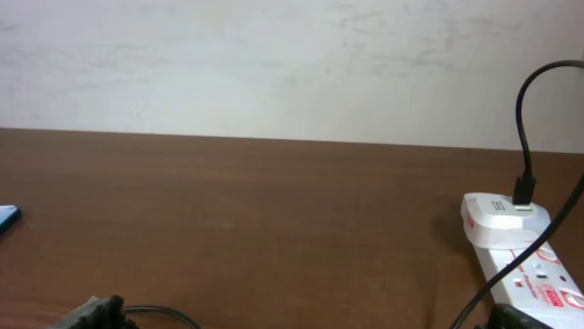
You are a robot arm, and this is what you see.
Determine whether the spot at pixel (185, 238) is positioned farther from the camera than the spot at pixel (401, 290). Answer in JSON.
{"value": true}
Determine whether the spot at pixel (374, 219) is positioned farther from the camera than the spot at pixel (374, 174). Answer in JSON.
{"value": false}
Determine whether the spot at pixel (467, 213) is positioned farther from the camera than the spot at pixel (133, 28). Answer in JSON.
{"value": false}
